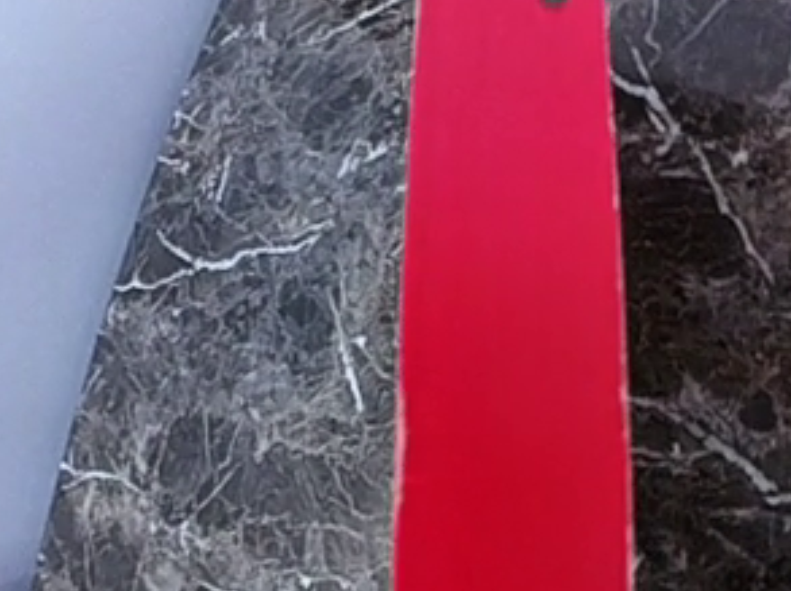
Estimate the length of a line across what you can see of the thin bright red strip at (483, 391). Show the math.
True span: about 2.0 cm
Opposite edges: (403, 391), (624, 391)
Span in pixels = 624 - 403 = 221 px
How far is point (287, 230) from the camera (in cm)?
59.5
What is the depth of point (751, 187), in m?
0.388
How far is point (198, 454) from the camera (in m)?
0.600
